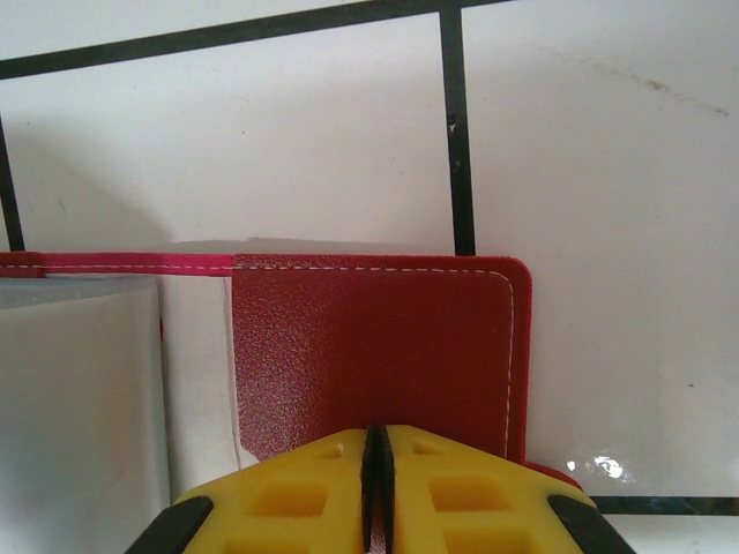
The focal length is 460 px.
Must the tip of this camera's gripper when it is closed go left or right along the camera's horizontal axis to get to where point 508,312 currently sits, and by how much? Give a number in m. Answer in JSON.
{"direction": "right", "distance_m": 0.024}

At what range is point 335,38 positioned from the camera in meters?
0.087

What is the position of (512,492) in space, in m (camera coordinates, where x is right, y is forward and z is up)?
(0.021, 0.065, -0.030)

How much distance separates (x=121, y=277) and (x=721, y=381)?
12.2cm

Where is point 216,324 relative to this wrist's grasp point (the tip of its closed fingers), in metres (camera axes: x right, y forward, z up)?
(-0.035, 0.005, 0.025)

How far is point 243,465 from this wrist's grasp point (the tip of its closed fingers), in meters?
0.032

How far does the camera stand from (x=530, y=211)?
86 mm

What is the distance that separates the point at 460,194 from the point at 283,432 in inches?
2.34

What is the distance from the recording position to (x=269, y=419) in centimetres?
9.4

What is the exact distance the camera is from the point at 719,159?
0.080 meters

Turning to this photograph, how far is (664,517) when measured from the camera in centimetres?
9.0

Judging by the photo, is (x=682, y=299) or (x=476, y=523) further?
(x=682, y=299)

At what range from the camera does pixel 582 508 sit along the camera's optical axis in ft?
0.198

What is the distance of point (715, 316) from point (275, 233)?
3.37 inches

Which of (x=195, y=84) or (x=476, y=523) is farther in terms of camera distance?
(x=195, y=84)

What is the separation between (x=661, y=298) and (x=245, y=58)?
92mm

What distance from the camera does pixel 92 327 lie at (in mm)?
83

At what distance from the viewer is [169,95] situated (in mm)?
93

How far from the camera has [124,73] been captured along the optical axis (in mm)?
94

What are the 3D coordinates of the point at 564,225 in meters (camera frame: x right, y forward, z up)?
(0.037, 0.085, 0.011)

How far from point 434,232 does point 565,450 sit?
0.168 ft

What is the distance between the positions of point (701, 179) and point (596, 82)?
2.6 centimetres

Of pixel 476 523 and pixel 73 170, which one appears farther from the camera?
pixel 73 170

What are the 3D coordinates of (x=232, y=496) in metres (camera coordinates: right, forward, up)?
(-0.019, 0.064, -0.031)
